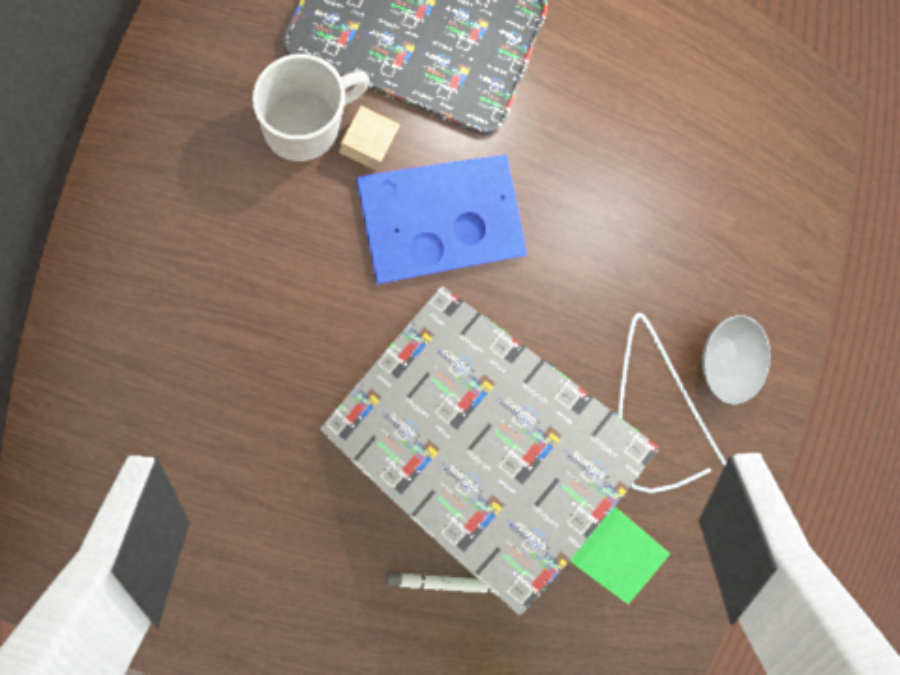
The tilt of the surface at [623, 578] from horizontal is 0 deg.
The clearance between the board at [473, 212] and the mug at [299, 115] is 4 cm.
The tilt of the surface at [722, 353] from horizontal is 0 deg.
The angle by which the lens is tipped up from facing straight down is 13 deg.
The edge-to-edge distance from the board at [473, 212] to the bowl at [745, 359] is 22 cm.
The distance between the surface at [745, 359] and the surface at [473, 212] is 35 cm.
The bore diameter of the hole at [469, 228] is 3 cm.
